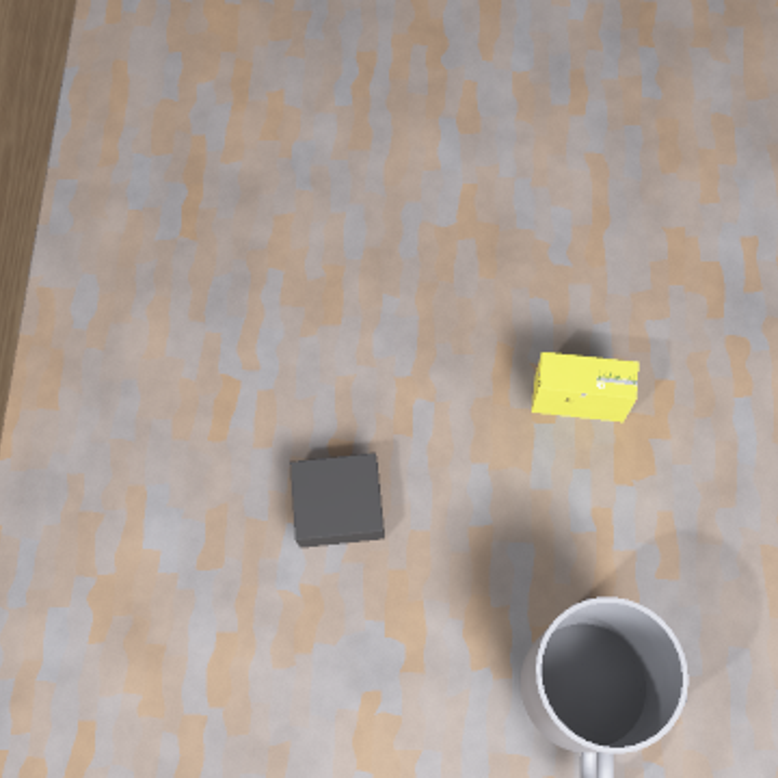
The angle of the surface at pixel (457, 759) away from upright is 90°.
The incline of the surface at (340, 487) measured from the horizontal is 0°.
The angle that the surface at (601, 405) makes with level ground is 89°.
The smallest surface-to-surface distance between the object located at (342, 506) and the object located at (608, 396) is 4.7 inches.
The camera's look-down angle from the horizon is 71°.
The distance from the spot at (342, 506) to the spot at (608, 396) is 7.7 inches.
